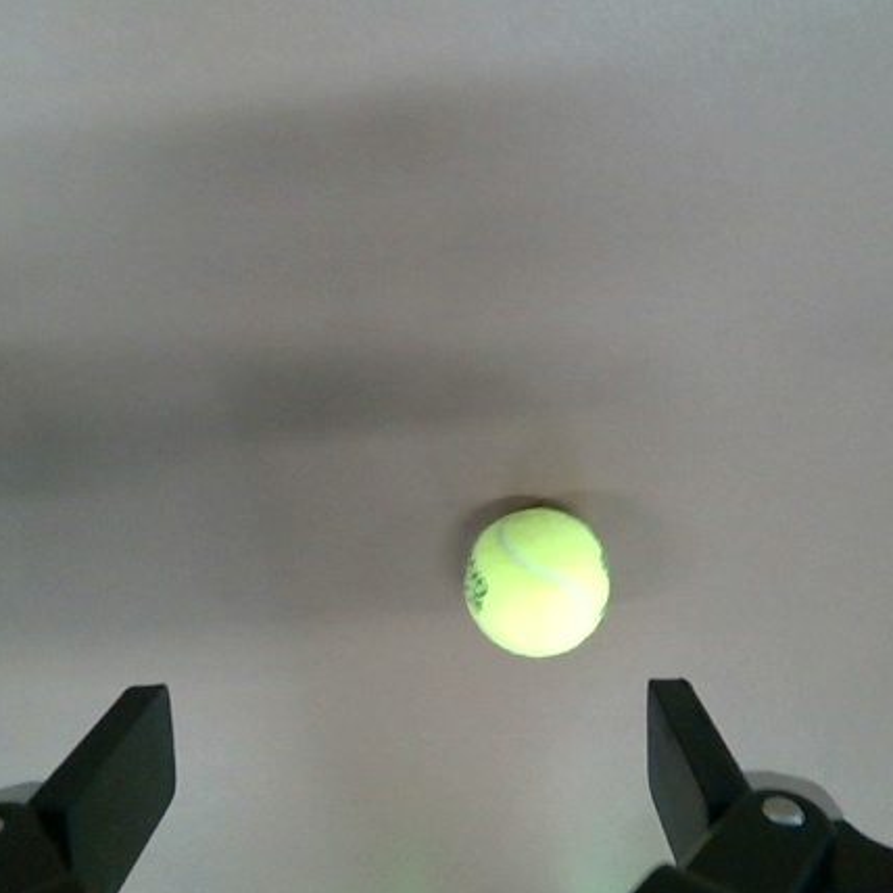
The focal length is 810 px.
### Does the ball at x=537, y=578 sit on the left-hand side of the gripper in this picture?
No

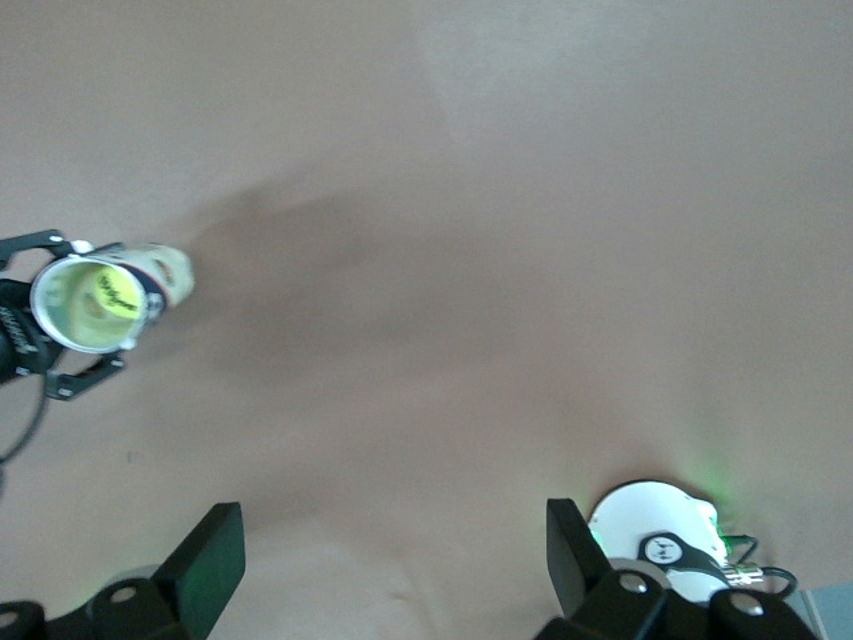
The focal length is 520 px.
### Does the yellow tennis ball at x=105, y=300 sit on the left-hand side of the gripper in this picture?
Yes

